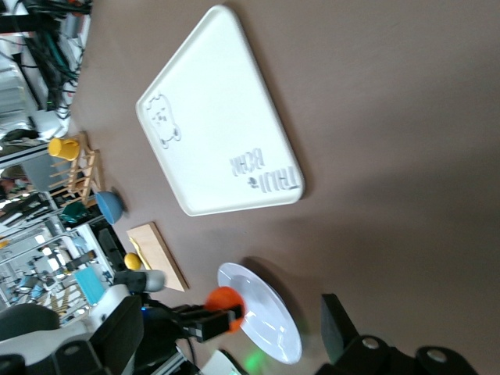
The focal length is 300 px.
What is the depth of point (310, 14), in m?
0.29
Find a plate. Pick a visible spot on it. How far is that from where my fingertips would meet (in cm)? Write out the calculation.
Where the fingertips would meet: pixel (232, 298), depth ≈ 16.4 cm
Plate: pixel (207, 115), depth ≈ 47.9 cm
Ahead = object depth − fingertip depth = 47.9 − 16.4 = 31.5 cm
Right of the fingertips ≈ -6.0 cm
Down from the fingertips ≈ -17.6 cm
Straight-line distance = √(ahead² + right² + down²) = √(31.5² + (-6.0)² + (-17.6)²) = 36.6 cm
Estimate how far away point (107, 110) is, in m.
0.83
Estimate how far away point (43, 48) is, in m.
0.92
